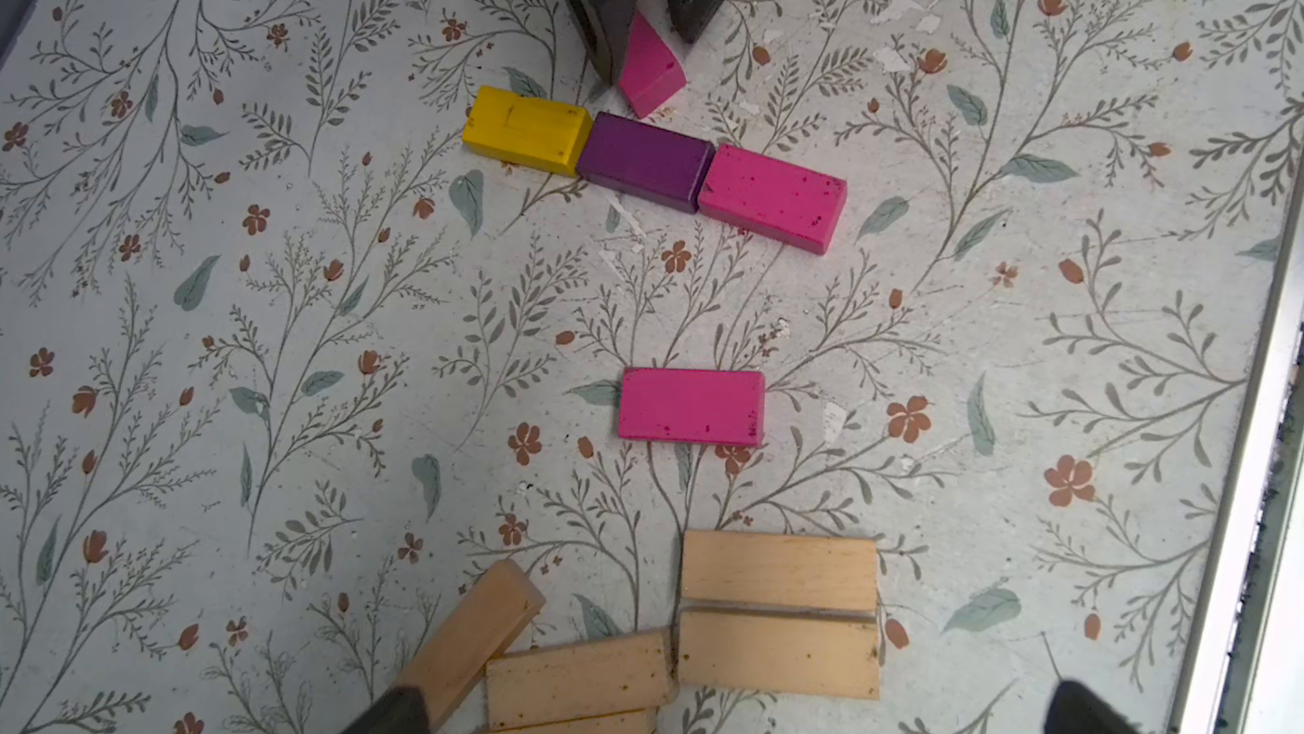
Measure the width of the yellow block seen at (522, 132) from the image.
Looks like 31 mm.
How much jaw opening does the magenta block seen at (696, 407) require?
Looks like 28 mm.
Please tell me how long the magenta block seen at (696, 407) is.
It measures roughly 61 mm.
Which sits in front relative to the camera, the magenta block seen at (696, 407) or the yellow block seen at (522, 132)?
The magenta block is closest.
